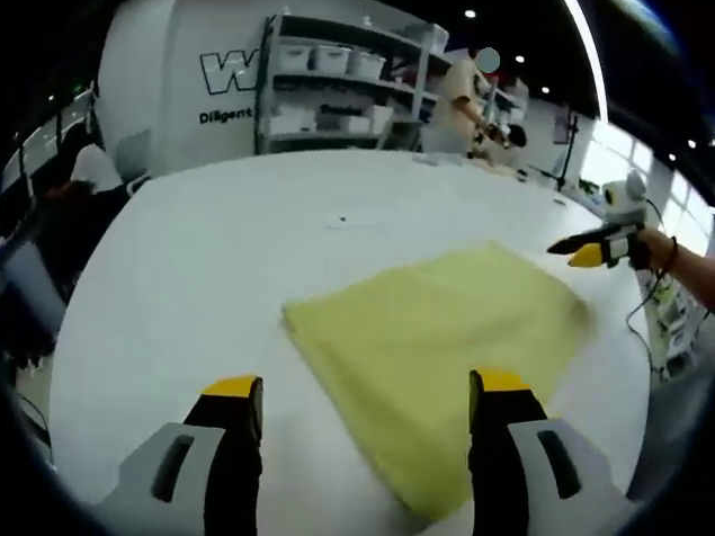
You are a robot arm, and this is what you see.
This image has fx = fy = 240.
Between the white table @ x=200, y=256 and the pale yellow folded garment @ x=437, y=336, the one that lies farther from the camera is the white table.
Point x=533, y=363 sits 7.2 inches from the camera.
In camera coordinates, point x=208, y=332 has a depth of 7.2 inches.
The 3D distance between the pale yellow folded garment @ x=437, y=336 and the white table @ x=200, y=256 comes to 11.7 inches.
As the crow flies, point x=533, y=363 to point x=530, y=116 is 231.3 inches.
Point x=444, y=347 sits 7.6 inches from the camera.
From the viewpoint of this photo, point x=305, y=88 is 76.7 inches away.
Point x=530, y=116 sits 132.7 inches from the camera.
